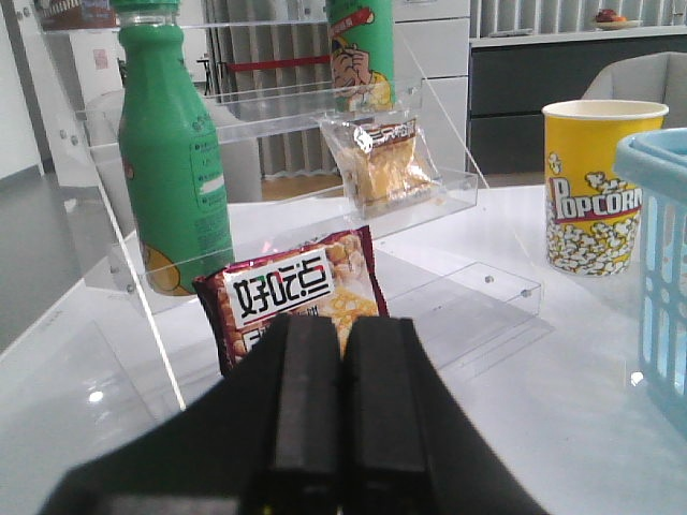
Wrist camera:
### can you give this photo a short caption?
snacks on a clear tiered stand

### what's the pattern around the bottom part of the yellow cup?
it's covered in a print of pale popcorn pieces with dark outlines.

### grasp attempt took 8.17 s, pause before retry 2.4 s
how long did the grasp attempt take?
8.17 s

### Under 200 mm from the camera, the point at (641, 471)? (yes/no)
no

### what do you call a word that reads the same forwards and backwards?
a palindrome

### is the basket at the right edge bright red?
no, the basket there is light blue.

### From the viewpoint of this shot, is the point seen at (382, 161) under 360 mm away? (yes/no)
no

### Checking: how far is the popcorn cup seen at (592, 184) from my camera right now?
about 545 mm

